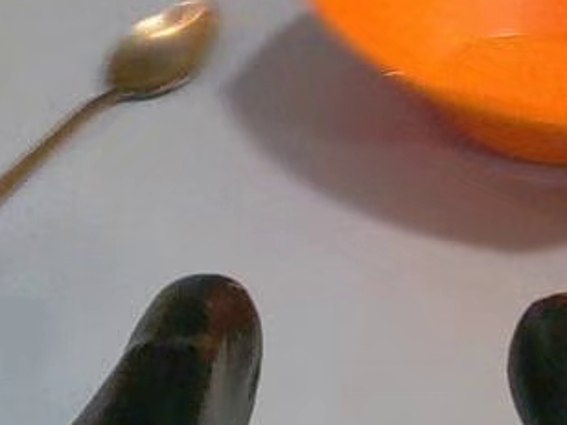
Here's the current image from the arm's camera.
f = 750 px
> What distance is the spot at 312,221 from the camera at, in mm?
From where the picture was taken, the spot at 312,221 is about 249mm away.
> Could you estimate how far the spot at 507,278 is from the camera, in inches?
From the viewpoint of this photo, the spot at 507,278 is 8.9in away.
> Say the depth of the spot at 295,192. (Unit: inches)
From the lens, the spot at 295,192 is about 10.3in away.
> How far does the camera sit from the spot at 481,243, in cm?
Looking through the camera, the spot at 481,243 is about 23.6cm away.
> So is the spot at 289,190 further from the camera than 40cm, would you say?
no
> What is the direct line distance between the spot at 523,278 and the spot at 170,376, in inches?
The distance from the spot at 523,278 to the spot at 170,376 is 6.9in.
